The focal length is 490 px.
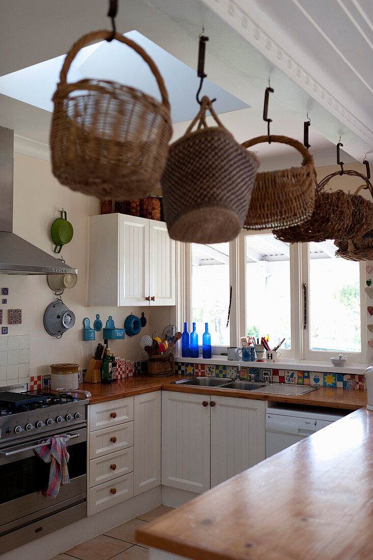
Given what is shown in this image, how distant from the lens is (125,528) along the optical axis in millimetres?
3494

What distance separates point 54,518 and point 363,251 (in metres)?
2.42

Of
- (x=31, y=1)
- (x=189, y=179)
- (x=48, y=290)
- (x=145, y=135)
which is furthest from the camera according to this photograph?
(x=48, y=290)

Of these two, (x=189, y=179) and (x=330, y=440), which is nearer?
(x=189, y=179)

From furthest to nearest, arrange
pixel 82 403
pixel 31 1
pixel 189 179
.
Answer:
pixel 82 403, pixel 31 1, pixel 189 179

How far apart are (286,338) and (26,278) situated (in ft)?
7.21

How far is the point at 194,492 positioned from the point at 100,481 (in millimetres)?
778

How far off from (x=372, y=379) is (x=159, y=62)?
7.64 feet

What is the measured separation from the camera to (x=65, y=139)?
1035mm

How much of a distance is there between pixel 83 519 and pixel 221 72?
2.87 metres

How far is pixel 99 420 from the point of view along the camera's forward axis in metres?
3.39

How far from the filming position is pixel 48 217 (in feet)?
12.7

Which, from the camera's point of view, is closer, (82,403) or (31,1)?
(31,1)

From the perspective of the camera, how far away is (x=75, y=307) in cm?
404

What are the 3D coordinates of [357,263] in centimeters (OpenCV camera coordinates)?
(136, -13, 392)

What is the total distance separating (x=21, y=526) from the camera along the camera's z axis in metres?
2.86

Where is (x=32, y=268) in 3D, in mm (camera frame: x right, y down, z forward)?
(-972, -76, 3109)

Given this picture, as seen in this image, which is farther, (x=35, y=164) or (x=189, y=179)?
(x=35, y=164)

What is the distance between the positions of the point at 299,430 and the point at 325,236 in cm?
172

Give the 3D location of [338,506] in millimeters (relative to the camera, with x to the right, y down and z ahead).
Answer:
(462, 687, 1496)

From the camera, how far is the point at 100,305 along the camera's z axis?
404 centimetres

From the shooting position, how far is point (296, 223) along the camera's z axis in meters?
1.59

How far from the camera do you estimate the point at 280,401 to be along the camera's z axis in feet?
11.1
